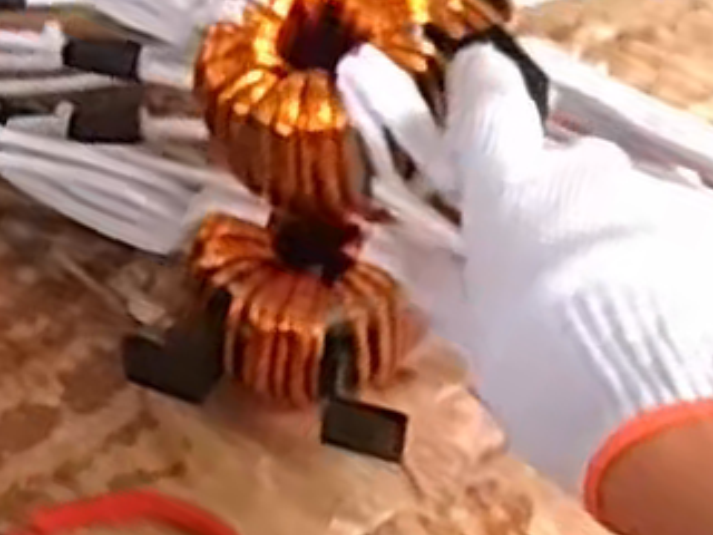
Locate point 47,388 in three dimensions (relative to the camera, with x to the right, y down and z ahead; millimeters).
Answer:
(-115, 46, 586)

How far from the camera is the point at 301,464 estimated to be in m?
0.568

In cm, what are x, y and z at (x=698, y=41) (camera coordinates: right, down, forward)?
(15.3, -10.4, 76.1)

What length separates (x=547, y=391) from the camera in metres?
0.430

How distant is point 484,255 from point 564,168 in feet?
0.119

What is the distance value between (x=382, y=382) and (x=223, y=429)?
62 mm

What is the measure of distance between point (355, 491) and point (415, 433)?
34mm

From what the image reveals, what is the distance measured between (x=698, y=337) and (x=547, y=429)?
44 millimetres

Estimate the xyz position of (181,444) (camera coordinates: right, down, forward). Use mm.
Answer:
(-63, 64, 569)

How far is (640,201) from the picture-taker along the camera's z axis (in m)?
0.468

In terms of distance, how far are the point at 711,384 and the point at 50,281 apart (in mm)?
307

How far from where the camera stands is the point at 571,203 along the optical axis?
45.7 centimetres

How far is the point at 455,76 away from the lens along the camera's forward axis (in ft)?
1.710

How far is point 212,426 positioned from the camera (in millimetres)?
576

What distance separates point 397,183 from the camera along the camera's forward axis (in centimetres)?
53.2

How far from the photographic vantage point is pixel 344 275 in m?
0.555

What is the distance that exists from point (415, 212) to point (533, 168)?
0.242ft

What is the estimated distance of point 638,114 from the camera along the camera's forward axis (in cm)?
57.6
